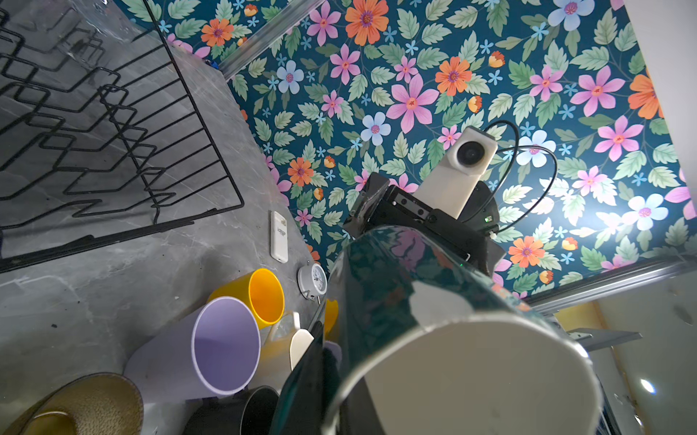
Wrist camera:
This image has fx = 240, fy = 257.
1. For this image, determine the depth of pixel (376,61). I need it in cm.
68.7 centimetres
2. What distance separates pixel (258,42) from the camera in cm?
72.1 centimetres
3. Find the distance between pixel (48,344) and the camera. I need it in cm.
22.6 centimetres
